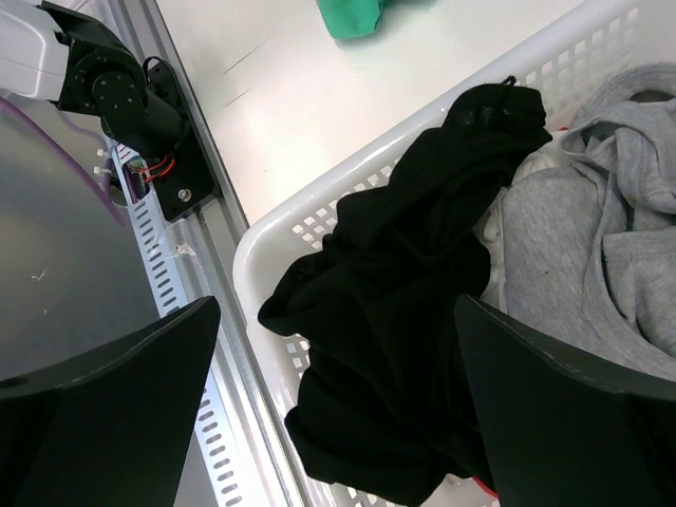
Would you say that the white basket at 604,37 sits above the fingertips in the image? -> Yes.
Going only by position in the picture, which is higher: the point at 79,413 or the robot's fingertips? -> In the picture, the robot's fingertips appear higher than the point at 79,413.
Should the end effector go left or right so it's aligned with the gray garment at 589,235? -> Confirmed: right.
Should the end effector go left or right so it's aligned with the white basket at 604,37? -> Confirmed: right.
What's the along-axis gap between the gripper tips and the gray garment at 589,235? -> Close to 6.1 cm.
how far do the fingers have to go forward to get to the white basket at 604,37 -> Around 17.7 cm forward.
